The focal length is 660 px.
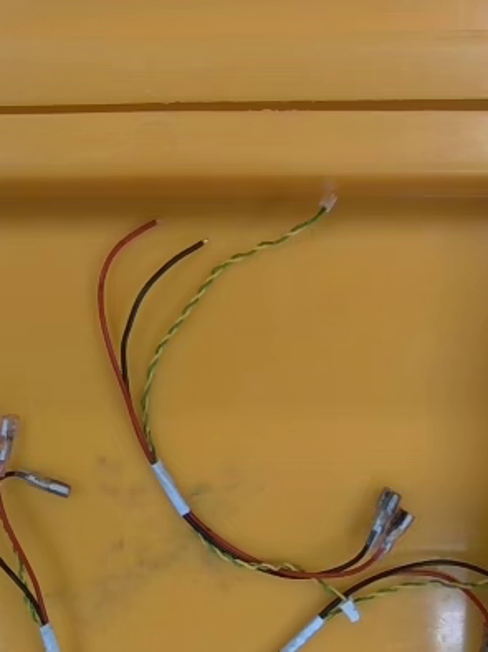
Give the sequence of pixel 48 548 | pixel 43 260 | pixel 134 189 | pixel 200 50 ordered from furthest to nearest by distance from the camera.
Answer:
1. pixel 48 548
2. pixel 43 260
3. pixel 134 189
4. pixel 200 50

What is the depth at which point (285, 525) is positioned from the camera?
253 millimetres

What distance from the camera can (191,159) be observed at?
0.162 m

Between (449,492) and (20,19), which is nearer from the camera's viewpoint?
(20,19)

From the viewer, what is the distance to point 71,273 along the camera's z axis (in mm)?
227

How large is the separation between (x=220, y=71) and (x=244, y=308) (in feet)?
0.306

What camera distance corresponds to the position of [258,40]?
16.0cm

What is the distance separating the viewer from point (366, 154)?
0.544ft

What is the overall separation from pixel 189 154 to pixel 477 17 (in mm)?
121

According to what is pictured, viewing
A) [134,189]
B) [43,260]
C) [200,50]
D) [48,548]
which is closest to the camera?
[200,50]

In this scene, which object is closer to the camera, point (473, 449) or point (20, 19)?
point (20, 19)

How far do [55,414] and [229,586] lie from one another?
99 mm

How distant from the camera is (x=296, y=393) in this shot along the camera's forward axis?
0.796 ft

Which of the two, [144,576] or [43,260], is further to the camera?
[144,576]

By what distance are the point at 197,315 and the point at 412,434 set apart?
0.303 feet

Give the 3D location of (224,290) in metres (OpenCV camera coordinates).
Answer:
(-0.007, -0.012, 0.233)

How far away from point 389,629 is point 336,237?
6.34 inches

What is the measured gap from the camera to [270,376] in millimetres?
241

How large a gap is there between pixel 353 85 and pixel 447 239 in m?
0.091

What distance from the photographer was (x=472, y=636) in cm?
27.0

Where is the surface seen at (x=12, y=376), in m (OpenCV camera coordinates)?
(-0.085, 0.018, 0.232)

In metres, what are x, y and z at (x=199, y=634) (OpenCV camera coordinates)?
(-0.018, 0.127, 0.260)

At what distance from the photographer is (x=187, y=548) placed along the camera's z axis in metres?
0.251
